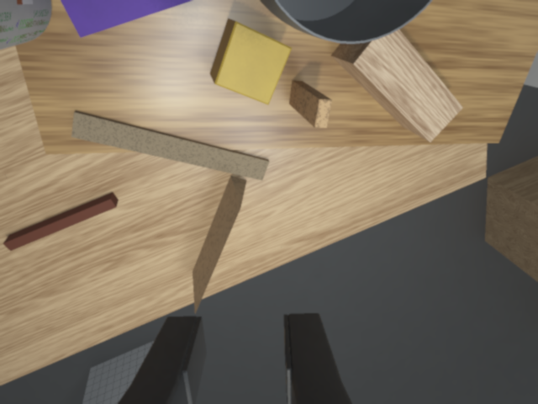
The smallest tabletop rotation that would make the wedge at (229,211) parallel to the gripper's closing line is 64 deg.
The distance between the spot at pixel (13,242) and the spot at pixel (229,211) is 21.5 cm.
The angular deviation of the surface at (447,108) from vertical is 90 deg.
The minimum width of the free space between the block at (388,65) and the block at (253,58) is 5.6 cm.
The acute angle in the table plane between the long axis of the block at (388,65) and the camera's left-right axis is 39 deg.
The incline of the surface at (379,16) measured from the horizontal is 87 deg.
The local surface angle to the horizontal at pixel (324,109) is 0 deg.
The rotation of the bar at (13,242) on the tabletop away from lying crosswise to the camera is 19 deg.
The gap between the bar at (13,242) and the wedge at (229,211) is 10.3 cm.
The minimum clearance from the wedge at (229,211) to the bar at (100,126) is 0.6 cm.
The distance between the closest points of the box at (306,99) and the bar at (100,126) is 6.3 cm.
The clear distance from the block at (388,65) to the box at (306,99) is 3.6 cm.
